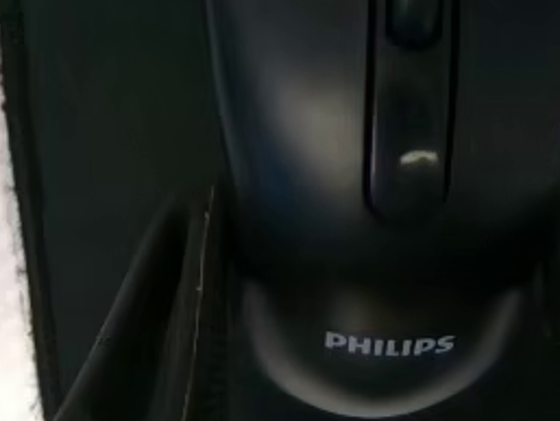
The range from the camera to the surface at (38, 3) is 13.2 centimetres.
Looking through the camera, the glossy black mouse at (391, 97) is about 9.3 centimetres away.
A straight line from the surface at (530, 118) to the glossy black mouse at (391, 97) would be 2.0 centimetres long.
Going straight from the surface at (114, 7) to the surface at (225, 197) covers 4.4 centimetres.
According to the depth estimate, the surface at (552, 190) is 10.3 centimetres from the camera.
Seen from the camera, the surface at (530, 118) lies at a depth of 9.6 centimetres.
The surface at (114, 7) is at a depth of 13.2 centimetres.
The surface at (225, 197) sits 11.6 centimetres from the camera.
